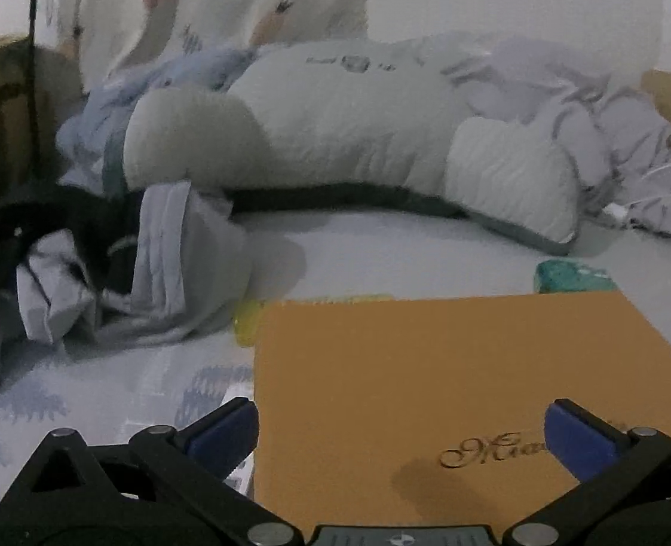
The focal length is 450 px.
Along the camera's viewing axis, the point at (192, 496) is 7.0 centimetres out.
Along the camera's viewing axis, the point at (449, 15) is 121.9 centimetres out.
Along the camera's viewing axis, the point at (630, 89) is 104.3 centimetres out.
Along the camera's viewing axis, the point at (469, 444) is 20.1 centimetres out.
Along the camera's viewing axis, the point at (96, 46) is 122.7 centimetres out.
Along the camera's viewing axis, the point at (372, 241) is 67.5 centimetres out.
